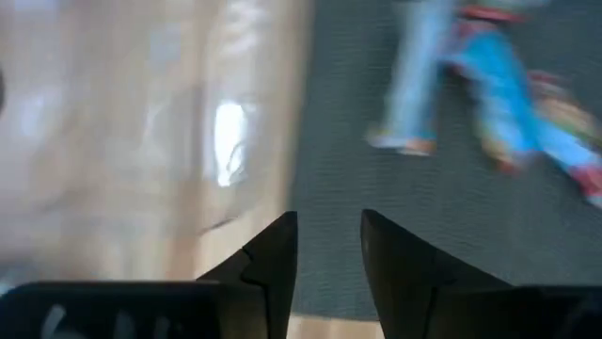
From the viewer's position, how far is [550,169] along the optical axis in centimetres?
27.8

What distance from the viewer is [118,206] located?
10.99 inches

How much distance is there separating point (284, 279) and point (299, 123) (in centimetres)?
20.7

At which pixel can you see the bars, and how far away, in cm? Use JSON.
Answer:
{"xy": [498, 76], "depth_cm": 24.0}

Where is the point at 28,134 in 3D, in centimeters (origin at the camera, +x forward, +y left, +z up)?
(27.1, 24.7, 3.4)

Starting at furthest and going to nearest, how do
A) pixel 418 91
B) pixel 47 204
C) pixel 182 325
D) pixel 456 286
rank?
1. pixel 47 204
2. pixel 418 91
3. pixel 456 286
4. pixel 182 325

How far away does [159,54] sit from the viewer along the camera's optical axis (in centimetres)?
26.4

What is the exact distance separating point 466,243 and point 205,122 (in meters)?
0.27

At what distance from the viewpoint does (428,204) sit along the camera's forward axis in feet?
0.92

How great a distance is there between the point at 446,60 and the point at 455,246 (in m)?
0.17

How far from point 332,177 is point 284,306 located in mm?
204

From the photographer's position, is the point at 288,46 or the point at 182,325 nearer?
the point at 182,325

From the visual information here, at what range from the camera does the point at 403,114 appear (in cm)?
25.7

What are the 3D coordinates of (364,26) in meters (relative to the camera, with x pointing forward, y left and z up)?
(0.263, -0.053, 0.126)

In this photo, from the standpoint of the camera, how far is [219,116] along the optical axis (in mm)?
271

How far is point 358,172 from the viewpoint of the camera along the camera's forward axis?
0.28 meters

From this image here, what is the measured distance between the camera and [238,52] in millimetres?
265

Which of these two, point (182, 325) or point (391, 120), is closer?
point (182, 325)
